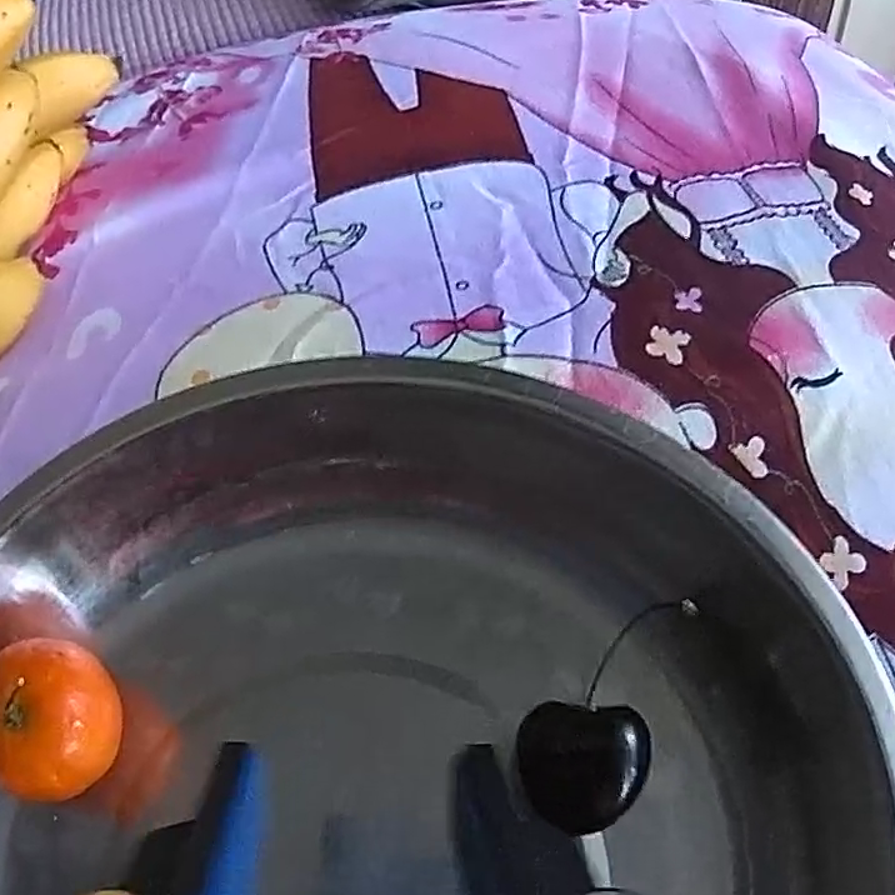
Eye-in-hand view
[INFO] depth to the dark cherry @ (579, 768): 0.140 meters
